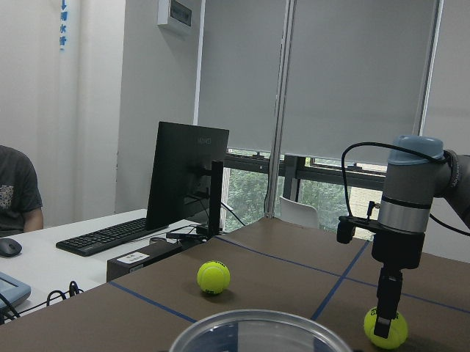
Find the true width of the ball seen at (213, 273). In mm, please. 68 millimeters
Along the viewing direction, how far away is the ball seen at (213, 273), in mm? 693 millimeters
